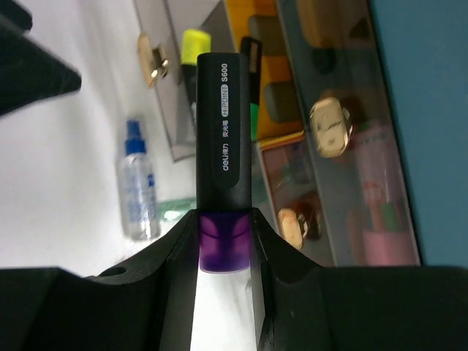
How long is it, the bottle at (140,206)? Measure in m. 0.126 meters
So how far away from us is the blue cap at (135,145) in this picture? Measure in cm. 30.1 centimeters
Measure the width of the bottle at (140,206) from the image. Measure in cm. 3.4 centimeters
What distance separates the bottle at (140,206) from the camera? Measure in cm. 29.7 centimeters
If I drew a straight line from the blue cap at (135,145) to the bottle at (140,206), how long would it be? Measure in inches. 2.5 inches
